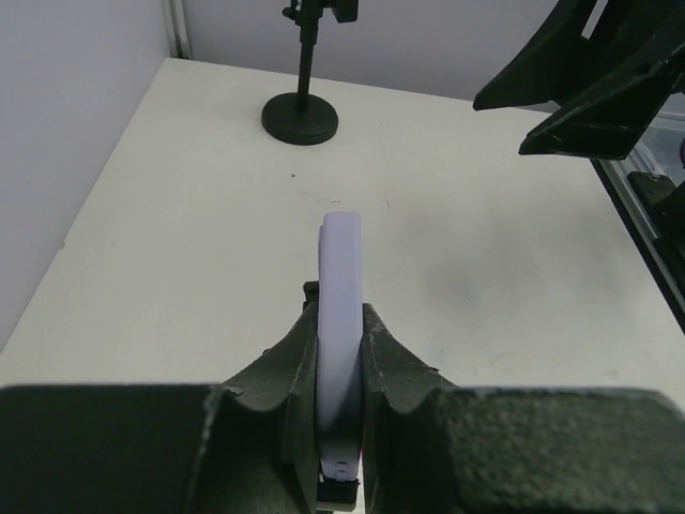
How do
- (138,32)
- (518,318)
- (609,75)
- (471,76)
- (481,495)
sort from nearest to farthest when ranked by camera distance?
(481,495) < (609,75) < (518,318) < (138,32) < (471,76)

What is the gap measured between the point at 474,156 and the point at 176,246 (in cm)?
44.5

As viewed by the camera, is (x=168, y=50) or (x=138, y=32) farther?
(x=168, y=50)

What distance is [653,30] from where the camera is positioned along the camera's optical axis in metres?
0.273

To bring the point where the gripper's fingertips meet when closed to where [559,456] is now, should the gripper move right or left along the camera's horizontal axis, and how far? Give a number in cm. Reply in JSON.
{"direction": "right", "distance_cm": 1.8}

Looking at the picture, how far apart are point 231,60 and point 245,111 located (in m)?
0.184

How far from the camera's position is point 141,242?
1.482 ft

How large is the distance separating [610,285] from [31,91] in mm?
652

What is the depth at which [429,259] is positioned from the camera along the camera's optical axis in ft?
1.635

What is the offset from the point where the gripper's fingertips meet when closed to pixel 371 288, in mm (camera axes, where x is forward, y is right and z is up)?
(311, 31, -10)

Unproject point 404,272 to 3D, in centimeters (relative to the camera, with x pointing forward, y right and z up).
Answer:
(48.1, 6.8, -1.0)

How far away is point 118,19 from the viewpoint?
51.4 cm

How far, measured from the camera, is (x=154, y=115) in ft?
1.921

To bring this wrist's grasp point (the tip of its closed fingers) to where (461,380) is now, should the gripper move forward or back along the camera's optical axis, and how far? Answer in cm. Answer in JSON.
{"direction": "forward", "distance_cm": 26.0}

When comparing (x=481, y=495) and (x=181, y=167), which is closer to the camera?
(x=481, y=495)

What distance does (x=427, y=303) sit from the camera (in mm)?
460

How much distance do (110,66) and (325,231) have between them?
522mm

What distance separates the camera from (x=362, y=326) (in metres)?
0.120

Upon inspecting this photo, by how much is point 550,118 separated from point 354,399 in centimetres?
25.9

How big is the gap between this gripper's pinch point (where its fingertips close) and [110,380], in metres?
0.302

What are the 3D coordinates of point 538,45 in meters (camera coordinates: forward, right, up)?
(0.310, 0.145, 0.163)

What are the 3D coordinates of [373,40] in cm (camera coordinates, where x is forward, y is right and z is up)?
(70.7, 4.8, 37.9)

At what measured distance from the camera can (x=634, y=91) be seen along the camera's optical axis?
0.269m

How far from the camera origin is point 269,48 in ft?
2.366

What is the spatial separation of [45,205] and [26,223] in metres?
0.033

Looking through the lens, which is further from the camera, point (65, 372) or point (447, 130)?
point (447, 130)

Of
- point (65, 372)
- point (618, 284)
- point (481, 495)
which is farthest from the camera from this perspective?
point (618, 284)
